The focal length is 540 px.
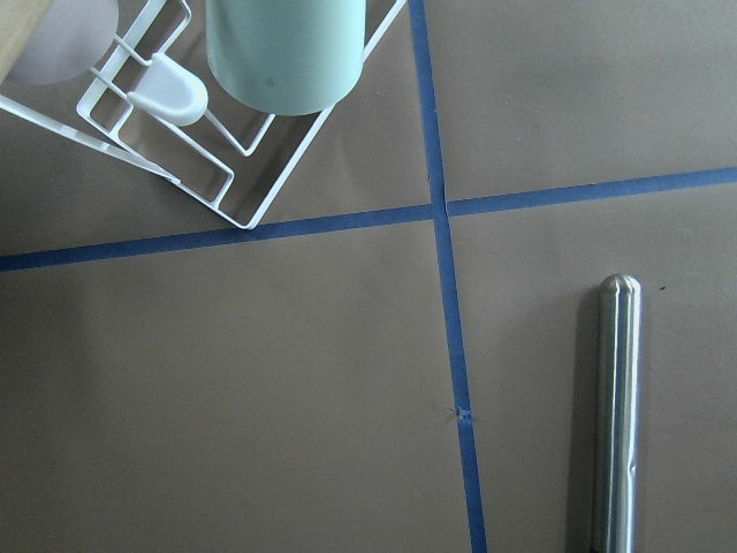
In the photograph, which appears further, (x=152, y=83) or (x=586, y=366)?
(x=586, y=366)

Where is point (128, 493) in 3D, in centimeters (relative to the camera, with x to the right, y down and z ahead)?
(-15.8, 14.1, 35.2)

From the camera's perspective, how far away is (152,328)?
0.348 metres

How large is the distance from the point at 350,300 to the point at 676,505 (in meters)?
0.251

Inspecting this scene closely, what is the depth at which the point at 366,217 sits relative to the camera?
1.129ft

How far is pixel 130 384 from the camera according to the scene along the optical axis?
1.146 feet

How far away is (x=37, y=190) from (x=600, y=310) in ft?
1.216

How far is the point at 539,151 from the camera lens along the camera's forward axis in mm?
341

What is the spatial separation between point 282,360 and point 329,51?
19.6 centimetres

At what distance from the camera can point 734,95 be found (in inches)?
13.30

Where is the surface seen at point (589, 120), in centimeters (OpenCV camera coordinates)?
(14.0, -10.1, 34.0)

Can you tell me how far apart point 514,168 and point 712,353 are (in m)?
0.175

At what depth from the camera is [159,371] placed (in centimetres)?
34.9

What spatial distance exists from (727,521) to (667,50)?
30.7 cm

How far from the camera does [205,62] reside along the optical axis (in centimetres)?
34.0

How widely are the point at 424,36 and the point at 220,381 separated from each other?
257 millimetres

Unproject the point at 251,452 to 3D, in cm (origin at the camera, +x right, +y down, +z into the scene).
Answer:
(-7.7, 11.3, 35.0)

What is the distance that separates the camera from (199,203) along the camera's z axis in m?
0.344

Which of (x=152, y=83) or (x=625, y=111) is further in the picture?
(x=625, y=111)

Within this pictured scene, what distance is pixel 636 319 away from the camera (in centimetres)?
33.2

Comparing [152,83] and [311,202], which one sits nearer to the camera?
[152,83]
